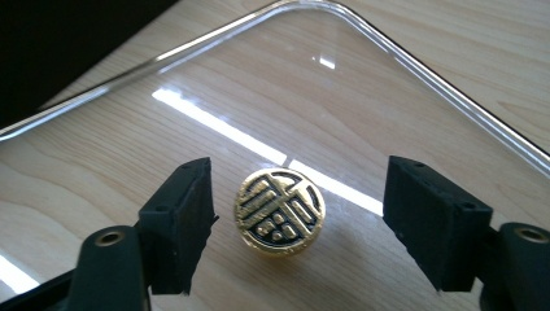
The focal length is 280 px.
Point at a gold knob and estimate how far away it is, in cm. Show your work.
Position in the image: (279, 210)
Edge pixels: (235, 211), (324, 211)
Apparent size = 324 - 235 = 89 px
True size ~ 3.3 cm
Distance = focal length * true size / apparent size = 280 * 3.3 / 89 = 10.4 cm
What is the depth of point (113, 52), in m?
0.183
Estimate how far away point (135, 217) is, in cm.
13.1
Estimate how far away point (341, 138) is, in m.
0.151
